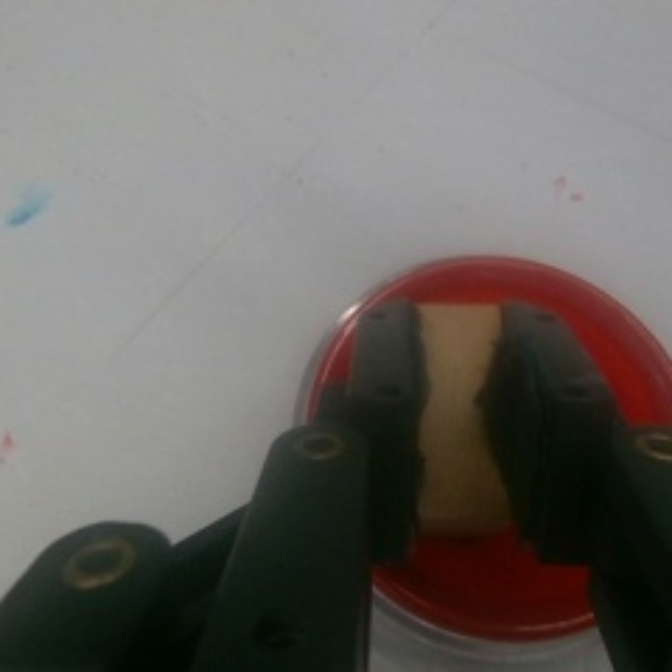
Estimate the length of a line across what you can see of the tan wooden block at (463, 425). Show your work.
Physical size: about 3.5 cm
Opposite edges: (460, 305), (467, 535)
Size in the image = sqrt((467 - 460)^2 + (535 - 305)^2) = 230 px
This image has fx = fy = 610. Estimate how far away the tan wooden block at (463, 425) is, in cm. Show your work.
Depth = focal length * physical size / size in the image = 610 * 3.5 / 230 = 9.3 cm
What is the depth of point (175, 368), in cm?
13.5
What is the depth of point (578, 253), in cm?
15.3
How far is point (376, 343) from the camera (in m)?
0.088
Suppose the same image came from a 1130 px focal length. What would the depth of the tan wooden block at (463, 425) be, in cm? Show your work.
Depth = focal length * physical size / size in the image = 1130 * 3.5 / 230 = 17.2 cm
